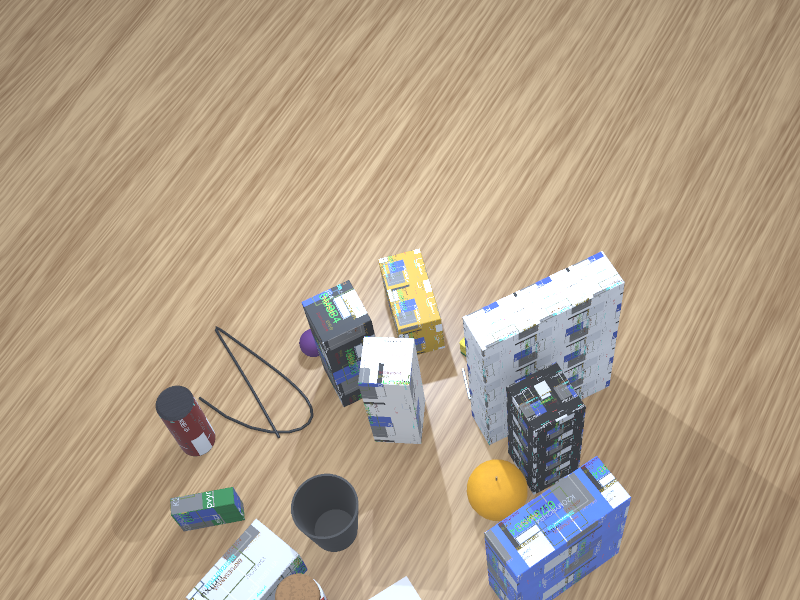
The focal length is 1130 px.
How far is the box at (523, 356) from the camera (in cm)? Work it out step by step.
Actual span ≈ 22.2 cm
Edge pixels: (469, 384), (620, 309)
Span in the image = √((620 − 469)² + (384 − 309)²) = 169 px
Distance from the camera = focal length × actual span ÷ span in the image = 1130 × 22.2 ÷ 169 = 148.4 cm
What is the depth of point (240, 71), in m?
2.004
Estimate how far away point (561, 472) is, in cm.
154.0
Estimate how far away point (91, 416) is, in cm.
168.8
